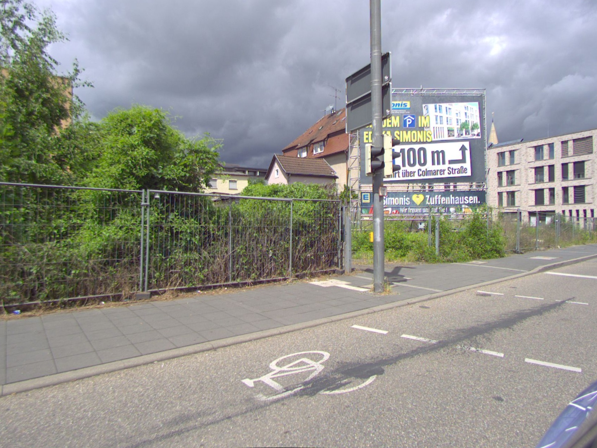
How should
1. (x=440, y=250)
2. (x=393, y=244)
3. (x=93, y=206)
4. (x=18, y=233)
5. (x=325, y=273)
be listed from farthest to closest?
(x=393, y=244) → (x=440, y=250) → (x=325, y=273) → (x=93, y=206) → (x=18, y=233)

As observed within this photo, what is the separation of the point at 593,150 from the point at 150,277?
213 ft

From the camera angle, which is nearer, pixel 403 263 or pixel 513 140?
pixel 403 263

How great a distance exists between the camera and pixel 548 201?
192 ft

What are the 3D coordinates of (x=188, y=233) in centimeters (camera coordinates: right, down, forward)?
(-226, 20, 750)

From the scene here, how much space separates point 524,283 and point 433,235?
15.8ft

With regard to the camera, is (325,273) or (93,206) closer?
(93,206)

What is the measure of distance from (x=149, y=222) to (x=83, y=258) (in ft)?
4.03

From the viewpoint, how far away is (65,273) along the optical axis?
20.1 feet

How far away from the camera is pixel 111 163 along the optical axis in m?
7.60

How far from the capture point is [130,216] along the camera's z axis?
709 centimetres

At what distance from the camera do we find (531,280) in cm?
982

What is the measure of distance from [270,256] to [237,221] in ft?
3.86

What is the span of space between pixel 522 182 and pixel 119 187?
222 ft

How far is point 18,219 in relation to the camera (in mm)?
7051

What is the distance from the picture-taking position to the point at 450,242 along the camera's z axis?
556 inches

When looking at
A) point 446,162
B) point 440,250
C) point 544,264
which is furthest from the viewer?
point 446,162

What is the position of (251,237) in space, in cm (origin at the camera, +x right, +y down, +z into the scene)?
(-108, 29, 841)

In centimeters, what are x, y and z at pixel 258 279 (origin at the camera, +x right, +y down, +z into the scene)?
(-91, 119, 834)

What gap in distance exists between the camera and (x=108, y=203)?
7.51m

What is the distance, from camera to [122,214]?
7056 mm

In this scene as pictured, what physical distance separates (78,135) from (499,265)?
12.9m
